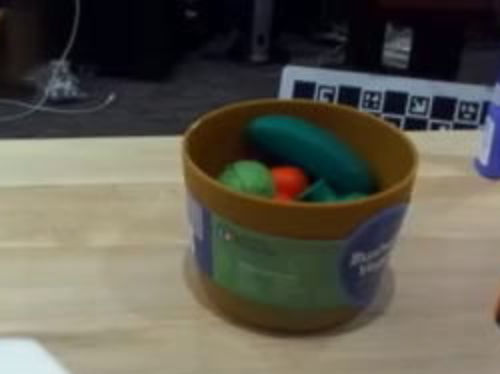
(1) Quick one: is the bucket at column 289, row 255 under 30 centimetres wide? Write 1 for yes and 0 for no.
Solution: 1
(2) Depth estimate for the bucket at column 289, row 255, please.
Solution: Around 403 millimetres.
